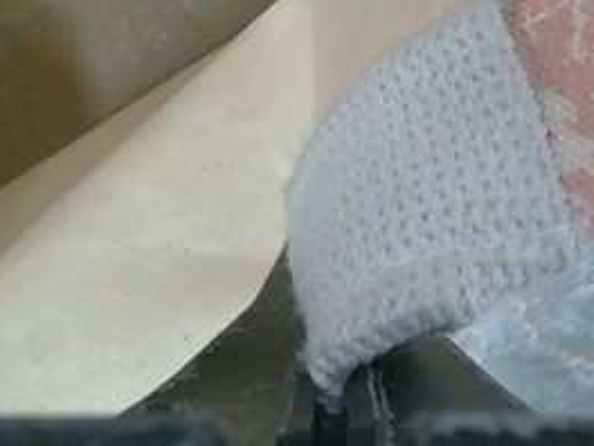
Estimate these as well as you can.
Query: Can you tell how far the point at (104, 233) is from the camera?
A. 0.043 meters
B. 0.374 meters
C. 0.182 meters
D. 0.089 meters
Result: C. 0.182 meters
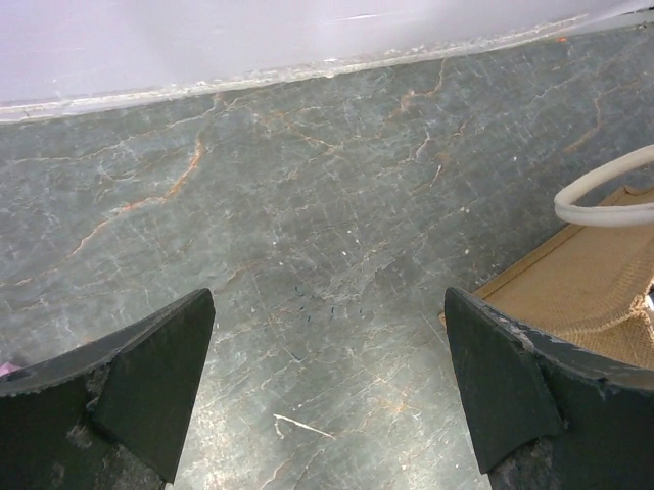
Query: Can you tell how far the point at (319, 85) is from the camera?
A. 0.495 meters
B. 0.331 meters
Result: A. 0.495 meters
